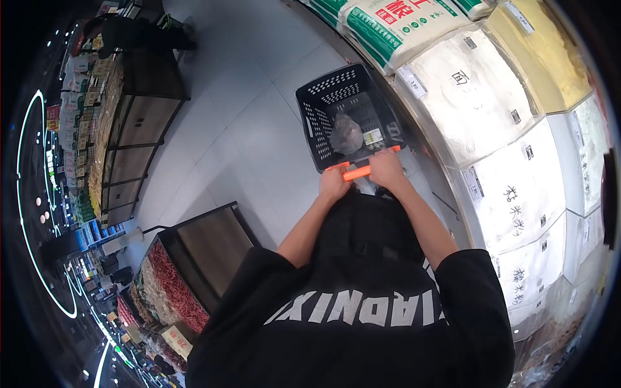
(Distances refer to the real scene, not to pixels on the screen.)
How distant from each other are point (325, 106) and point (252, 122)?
2.305 ft

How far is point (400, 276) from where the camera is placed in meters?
0.297

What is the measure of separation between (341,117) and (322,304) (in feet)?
3.834

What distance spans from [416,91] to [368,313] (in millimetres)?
537

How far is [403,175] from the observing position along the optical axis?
465 mm

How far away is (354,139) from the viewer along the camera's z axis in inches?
44.95

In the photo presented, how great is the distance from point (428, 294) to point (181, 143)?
2529 mm

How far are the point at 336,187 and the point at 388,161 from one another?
158 millimetres

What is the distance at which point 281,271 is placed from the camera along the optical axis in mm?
357

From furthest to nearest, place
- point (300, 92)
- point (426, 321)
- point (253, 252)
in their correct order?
1. point (300, 92)
2. point (253, 252)
3. point (426, 321)

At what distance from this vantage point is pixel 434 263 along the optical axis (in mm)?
347

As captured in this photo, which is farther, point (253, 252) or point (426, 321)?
point (253, 252)

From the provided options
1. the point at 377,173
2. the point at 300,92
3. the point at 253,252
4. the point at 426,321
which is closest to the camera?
the point at 426,321

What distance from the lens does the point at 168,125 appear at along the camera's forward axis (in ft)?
6.313

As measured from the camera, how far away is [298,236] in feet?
1.425

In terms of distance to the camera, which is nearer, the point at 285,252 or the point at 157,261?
the point at 285,252

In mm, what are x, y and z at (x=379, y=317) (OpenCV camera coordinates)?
(81, 149, 207)

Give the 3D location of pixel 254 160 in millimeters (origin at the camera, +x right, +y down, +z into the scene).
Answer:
(-505, -311, 1600)

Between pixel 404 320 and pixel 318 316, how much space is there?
110mm

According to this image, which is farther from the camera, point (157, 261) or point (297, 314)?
point (157, 261)

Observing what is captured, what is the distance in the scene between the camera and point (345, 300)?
8.94 inches

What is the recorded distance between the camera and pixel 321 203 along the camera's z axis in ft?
1.653

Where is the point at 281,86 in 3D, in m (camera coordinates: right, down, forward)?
(-0.270, -0.897, 1.416)
